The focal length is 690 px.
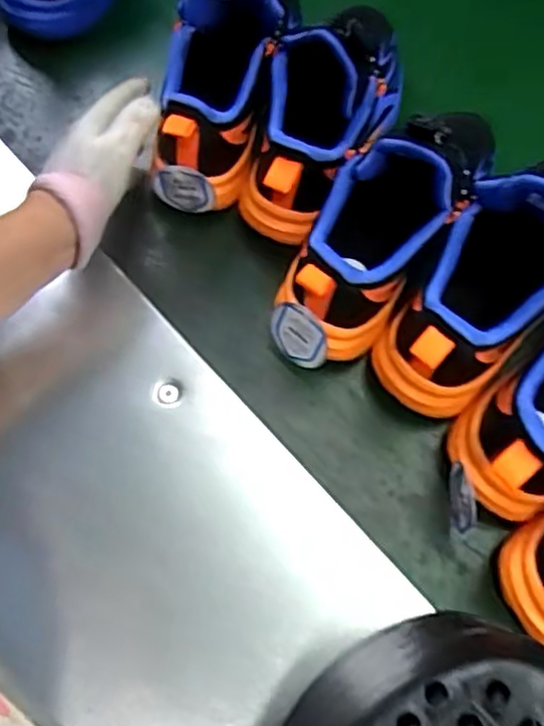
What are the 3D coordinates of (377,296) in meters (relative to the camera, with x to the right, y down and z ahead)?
(0.069, -0.044, 0.450)

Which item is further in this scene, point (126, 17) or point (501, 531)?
point (126, 17)

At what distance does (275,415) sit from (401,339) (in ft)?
0.336

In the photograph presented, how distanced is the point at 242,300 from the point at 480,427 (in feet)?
0.625

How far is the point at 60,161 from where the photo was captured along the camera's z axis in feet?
1.354

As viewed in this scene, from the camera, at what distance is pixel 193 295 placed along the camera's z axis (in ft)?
1.690

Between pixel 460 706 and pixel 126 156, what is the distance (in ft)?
1.102

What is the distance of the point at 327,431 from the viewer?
48.3cm

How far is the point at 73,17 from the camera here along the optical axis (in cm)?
59.2

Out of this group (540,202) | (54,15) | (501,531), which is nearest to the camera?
(540,202)

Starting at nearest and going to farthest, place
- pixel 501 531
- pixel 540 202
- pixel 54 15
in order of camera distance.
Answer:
pixel 540 202
pixel 501 531
pixel 54 15

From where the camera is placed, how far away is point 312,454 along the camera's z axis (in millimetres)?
475

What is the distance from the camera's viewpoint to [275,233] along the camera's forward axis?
51.4cm

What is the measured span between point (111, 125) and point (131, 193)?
0.112 m

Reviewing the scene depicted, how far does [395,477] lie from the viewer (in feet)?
1.561

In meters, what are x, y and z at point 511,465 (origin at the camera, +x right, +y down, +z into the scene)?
(0.129, 0.054, 0.384)

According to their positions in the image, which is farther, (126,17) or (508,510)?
(126,17)

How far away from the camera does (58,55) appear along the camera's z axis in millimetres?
598

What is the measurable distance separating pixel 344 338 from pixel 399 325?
0.132ft

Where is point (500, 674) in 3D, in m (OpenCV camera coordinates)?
(0.092, 0.125, 0.301)

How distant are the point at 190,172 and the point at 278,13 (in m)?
0.130

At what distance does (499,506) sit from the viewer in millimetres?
450
